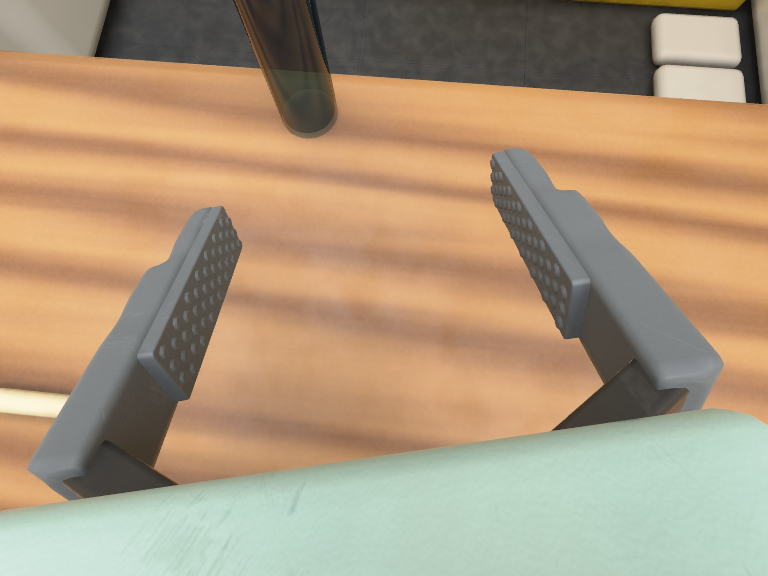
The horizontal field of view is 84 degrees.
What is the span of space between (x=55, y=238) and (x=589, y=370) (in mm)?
251

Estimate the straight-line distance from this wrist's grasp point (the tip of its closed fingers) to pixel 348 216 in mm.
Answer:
70

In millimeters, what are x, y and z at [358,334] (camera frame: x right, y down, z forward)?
(-11, 21, 189)

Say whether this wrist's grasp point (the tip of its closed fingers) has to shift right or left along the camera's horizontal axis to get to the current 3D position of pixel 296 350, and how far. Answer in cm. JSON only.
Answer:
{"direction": "left", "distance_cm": 3.1}

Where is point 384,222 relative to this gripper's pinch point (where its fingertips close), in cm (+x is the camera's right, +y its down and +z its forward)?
(0.8, -0.4, 6.8)

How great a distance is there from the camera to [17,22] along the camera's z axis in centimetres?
94.4

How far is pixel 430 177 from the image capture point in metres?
0.20

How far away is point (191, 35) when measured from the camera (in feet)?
3.95

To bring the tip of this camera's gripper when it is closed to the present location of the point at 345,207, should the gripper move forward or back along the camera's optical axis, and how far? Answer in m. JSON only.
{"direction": "forward", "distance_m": 0.070}

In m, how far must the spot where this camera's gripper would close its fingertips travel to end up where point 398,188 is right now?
0.08

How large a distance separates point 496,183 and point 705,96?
51.47 inches

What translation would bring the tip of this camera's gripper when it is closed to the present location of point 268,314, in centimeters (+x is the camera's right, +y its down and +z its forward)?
(-4.4, 3.8, 6.0)

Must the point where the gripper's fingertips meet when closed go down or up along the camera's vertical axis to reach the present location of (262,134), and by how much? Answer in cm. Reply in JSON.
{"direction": "up", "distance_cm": 4.9}

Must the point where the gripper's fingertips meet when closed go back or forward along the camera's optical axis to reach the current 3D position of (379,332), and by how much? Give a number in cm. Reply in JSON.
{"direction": "forward", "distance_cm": 5.7}

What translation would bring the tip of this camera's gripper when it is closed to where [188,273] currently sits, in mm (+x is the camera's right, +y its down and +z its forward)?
(-40, 23, -28)

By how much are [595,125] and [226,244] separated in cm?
18.4

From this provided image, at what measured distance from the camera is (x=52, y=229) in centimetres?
20.3

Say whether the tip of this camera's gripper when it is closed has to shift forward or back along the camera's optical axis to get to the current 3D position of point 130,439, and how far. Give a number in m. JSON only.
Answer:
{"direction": "back", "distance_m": 0.053}

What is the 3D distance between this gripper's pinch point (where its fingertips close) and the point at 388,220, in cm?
6.9

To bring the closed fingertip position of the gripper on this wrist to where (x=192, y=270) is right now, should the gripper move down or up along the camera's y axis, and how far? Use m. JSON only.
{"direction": "down", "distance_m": 0.022}
